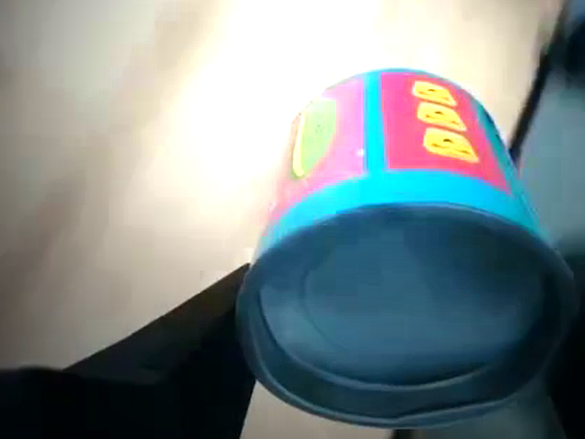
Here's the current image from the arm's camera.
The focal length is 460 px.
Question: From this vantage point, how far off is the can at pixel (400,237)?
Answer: 85 millimeters

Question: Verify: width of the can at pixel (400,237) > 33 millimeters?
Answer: yes

